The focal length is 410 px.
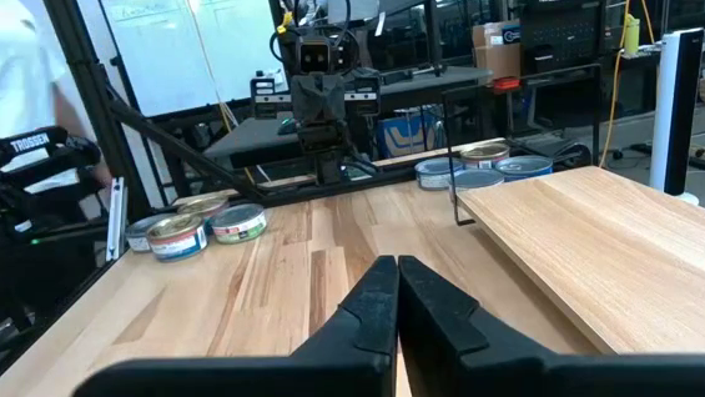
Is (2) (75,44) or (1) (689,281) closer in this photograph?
(1) (689,281)

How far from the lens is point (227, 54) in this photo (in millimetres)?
3509

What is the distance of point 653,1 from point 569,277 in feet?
10.676

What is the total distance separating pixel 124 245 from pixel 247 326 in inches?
15.06

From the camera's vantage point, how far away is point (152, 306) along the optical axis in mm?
486

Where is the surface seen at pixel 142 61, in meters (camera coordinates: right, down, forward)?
(-1.849, -1.205, 3.607)

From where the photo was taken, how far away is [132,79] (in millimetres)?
3671

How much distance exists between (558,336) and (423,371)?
0.302 m

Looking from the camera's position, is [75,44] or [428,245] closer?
[428,245]

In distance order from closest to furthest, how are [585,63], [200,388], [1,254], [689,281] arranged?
[200,388], [689,281], [1,254], [585,63]

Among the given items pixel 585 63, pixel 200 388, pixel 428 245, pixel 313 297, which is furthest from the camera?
pixel 585 63

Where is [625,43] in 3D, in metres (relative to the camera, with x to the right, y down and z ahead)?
(1.417, -0.806, 2.068)

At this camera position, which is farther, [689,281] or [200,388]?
[689,281]

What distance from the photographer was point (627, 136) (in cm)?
283.1

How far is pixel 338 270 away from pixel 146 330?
0.221 metres

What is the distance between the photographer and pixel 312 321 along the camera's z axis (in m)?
0.404

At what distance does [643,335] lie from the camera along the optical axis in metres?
0.253

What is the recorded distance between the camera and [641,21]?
2.345 m

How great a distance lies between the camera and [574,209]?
1.433 ft

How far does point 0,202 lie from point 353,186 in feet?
2.126

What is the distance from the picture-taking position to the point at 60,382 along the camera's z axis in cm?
37.9

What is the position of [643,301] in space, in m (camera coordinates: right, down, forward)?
(0.208, 0.074, 0.283)

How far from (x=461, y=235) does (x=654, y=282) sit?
0.242m
